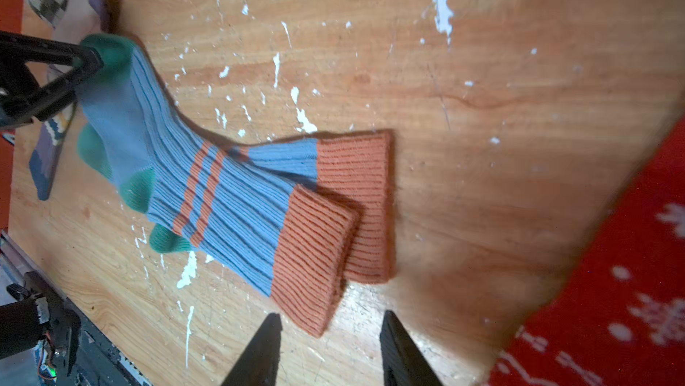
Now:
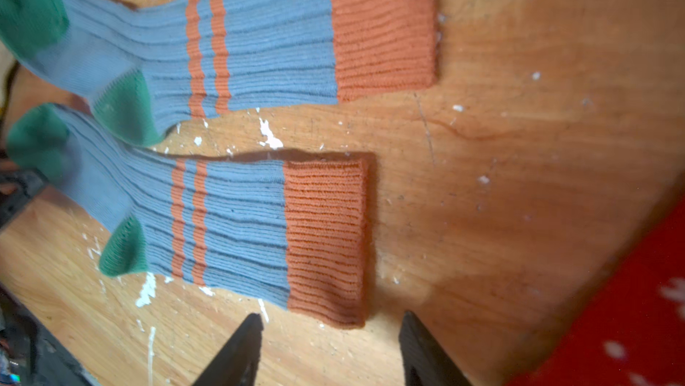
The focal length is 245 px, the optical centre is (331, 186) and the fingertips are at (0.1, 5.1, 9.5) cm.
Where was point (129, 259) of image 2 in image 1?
[173, 243]
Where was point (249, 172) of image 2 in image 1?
[287, 150]
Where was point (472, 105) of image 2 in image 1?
[481, 80]
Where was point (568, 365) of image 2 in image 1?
[581, 294]
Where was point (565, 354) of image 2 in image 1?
[578, 285]
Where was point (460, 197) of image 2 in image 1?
[475, 158]
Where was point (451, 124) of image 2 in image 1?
[464, 97]
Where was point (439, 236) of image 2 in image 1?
[458, 194]
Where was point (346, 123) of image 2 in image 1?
[372, 105]
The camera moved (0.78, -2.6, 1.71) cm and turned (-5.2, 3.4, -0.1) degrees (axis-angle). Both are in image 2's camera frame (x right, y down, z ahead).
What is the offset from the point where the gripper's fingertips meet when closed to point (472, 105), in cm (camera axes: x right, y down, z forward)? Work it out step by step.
Match in image 1: (481, 80)
Lens distortion: small
Corrected for the turn = (481, 80) rotated by (5.2, -3.4, 0.1) degrees = (468, 57)
Disparity in y = 57 - 105 = -48 px
Pixels from centre = 57 - 186 = -129 px
Depth = (focal length · move down - pixels from centre · move ahead) / disparity = (245 · (-2.6) - (-129) · 1.71) / (-48) = (-637 - (-220.59)) / (-48) = -416.41 / (-48) = 8.7 cm
Right of the camera ≈ 5.0 cm
Down from the camera ≈ -2.7 cm
From the fingertips = (right, down, depth) - fingertips = (5.0, -2.7, 8.7) - (0.1, 5.1, 9.5) = (4.9, -7.8, -0.8) cm
If I closed now, would that point be between the fingertips? no
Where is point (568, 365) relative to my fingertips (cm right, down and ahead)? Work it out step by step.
Match in image 1: (581, 294)
Lens distortion: small
Corrected for the turn = (581, 294) rotated by (5.2, -3.4, 0.1) degrees = (545, 264)
Disparity in y = 264 - 365 = -101 px
Pixels from centre = 264 - 186 = 78 px
Depth = (focal length · move down - pixels from centre · move ahead) / disparity = (245 · (-2.6) - 78 · 1.71) / (-101) = (-637 - 133.38) / (-101) = -770.38 / (-101) = 7.6 cm
Right of the camera ≈ 7.4 cm
Down from the camera ≈ 5.2 cm
From the fingertips = (right, down, depth) - fingertips = (7.4, 5.2, 7.6) - (0.1, 5.1, 9.5) = (7.3, 0.1, -1.9) cm
If I closed now, would that point be between the fingertips? no
